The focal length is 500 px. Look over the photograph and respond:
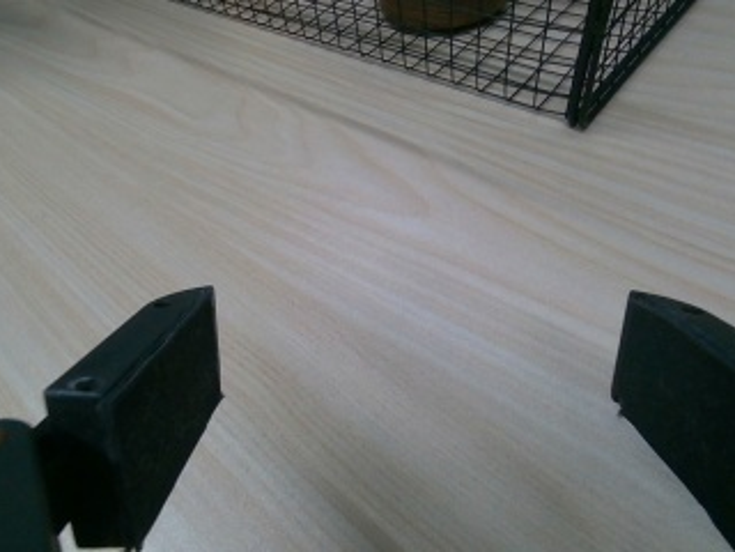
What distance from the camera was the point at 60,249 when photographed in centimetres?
19.3

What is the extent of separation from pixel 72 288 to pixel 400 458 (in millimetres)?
133

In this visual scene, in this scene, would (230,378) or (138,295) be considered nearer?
(230,378)

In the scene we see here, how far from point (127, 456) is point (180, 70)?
0.25 m

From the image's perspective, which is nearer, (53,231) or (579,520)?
(579,520)

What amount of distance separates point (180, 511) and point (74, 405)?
8.0 centimetres

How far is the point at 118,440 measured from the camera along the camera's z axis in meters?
0.06

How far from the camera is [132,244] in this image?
0.19 metres

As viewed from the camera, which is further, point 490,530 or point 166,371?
point 490,530

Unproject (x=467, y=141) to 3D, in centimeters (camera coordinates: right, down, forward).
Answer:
(4.0, -5.4, 19.9)

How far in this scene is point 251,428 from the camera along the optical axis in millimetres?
137

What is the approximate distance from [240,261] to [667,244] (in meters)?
0.14

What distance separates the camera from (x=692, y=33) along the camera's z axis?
22.4cm

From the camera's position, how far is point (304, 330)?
155mm

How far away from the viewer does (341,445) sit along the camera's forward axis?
0.431 ft

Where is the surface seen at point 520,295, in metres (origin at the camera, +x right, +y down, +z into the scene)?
(0.046, 0.006, 0.152)

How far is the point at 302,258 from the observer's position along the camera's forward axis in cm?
17.3
